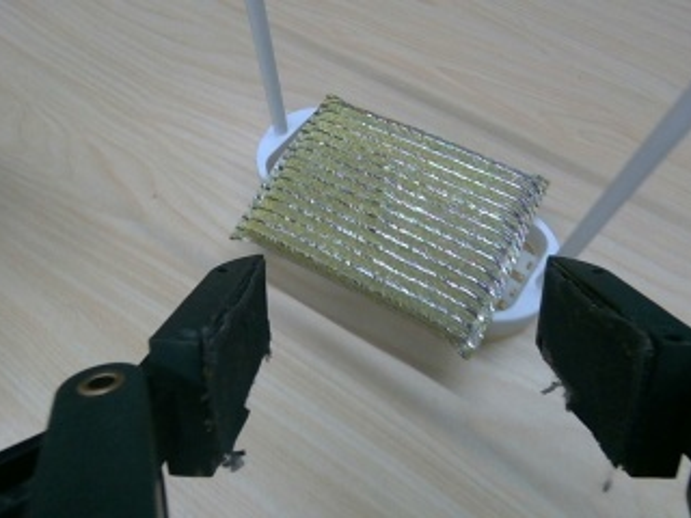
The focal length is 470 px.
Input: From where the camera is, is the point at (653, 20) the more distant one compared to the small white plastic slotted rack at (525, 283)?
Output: Yes
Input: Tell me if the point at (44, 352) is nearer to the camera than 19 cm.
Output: No
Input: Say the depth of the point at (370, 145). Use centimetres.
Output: I'd estimate 22.8 cm.
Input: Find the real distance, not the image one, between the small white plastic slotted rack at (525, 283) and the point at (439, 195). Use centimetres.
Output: Estimated: 5.7 cm.
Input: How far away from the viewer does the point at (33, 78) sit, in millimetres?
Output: It's about 319 mm away.
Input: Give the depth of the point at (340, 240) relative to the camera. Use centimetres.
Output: About 20.8 cm.
